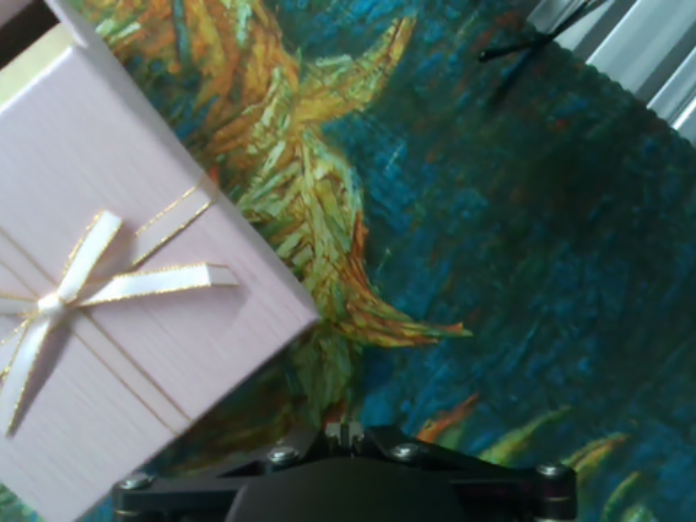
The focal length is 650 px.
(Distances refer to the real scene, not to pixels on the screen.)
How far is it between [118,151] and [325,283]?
12.9 cm

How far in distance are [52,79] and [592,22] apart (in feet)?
0.884

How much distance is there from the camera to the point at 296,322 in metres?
0.291

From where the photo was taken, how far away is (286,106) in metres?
0.358

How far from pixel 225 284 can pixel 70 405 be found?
8.5cm

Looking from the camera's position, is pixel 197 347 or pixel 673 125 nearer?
pixel 197 347

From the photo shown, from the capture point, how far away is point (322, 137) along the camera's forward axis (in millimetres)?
354

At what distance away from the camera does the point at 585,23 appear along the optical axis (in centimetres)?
35.1

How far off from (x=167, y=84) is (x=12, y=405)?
0.599 ft

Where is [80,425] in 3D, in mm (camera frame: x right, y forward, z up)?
(-116, 288, -71)

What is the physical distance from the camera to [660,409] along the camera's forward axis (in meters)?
0.336

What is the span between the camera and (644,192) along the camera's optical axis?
343 millimetres

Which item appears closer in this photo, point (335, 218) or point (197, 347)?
point (197, 347)

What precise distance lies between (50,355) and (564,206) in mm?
258

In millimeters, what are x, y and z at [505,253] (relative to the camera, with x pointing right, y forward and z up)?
(83, 345, 4)

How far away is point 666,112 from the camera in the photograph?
346 mm

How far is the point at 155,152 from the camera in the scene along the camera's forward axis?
0.882ft

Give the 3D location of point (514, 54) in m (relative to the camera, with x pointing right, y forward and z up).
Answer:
(0.089, 0.351, 0.111)

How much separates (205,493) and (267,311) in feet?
0.572

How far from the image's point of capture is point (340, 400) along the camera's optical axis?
34.6cm

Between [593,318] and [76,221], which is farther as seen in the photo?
[593,318]
